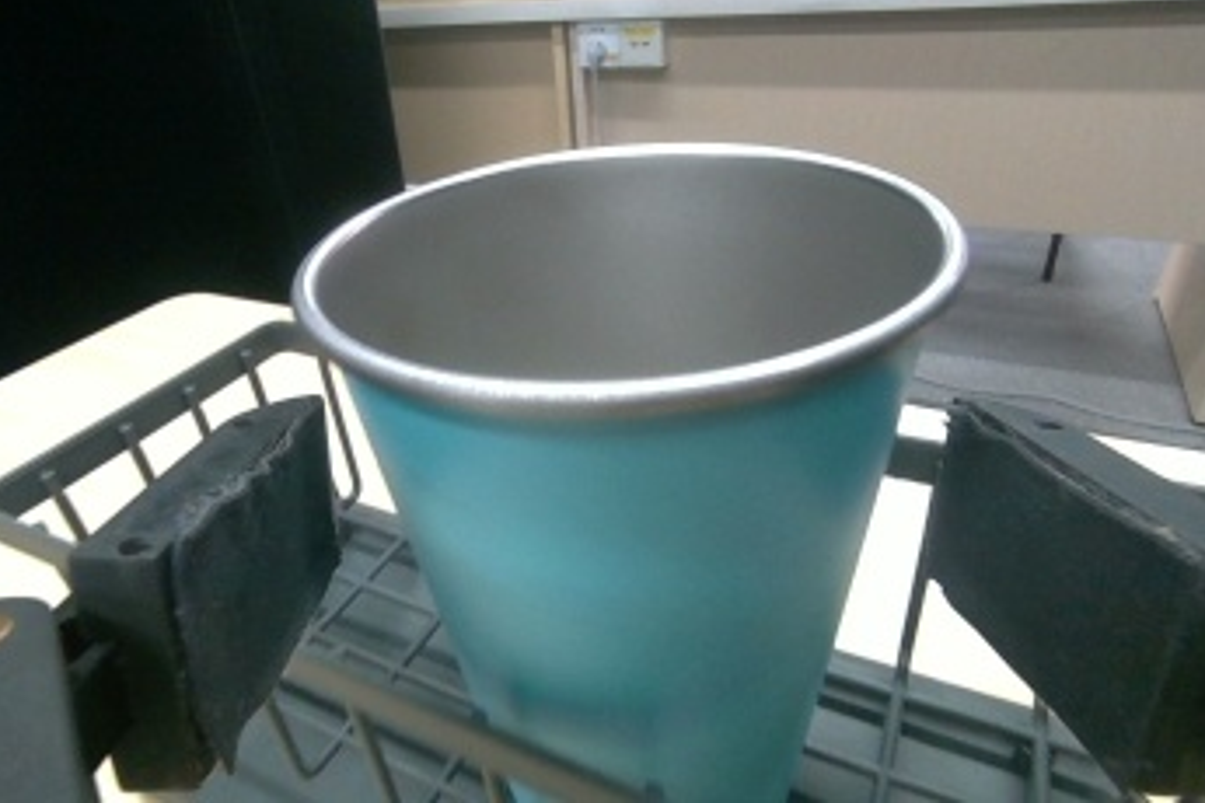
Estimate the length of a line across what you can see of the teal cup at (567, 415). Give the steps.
Physical span ≈ 7.4 cm
Edges: (309, 329), (869, 517)
Span in pixels = √((869 - 309)² + (517 - 329)²) = 591 px
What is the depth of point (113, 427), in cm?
18.4
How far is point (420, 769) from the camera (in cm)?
18.6
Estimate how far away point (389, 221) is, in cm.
13.0
